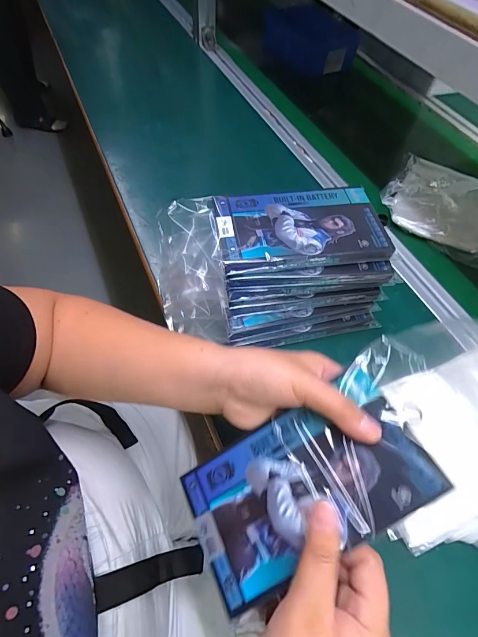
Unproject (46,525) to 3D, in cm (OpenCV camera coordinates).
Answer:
(-10.7, 11.5, 19.0)

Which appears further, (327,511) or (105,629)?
(105,629)

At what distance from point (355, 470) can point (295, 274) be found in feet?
0.578

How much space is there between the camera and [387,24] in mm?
365

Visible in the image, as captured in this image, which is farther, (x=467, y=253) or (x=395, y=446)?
(x=467, y=253)

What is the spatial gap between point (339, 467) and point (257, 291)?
0.564 feet

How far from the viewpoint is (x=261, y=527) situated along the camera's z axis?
0.764ft

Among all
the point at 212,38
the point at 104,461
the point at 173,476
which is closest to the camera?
the point at 104,461

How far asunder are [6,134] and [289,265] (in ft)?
7.070

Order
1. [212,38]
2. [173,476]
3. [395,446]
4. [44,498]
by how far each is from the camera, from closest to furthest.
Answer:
[44,498] → [395,446] → [173,476] → [212,38]

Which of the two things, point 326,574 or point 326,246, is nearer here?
point 326,574

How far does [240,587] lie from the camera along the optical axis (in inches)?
8.78

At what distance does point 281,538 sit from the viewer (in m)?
0.226

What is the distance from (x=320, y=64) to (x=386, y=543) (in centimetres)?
83.0

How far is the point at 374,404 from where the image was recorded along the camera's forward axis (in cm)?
23.7

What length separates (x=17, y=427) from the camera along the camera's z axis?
0.197m

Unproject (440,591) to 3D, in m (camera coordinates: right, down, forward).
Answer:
(0.158, 0.213, 0.268)

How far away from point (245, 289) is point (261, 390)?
0.122 m

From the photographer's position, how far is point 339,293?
0.359 m

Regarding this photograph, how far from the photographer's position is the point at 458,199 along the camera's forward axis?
0.465m

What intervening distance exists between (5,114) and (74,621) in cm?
262.1

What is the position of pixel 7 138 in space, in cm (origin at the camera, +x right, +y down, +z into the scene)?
(-122.0, -95.0, 180.7)

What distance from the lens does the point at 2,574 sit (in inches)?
6.73
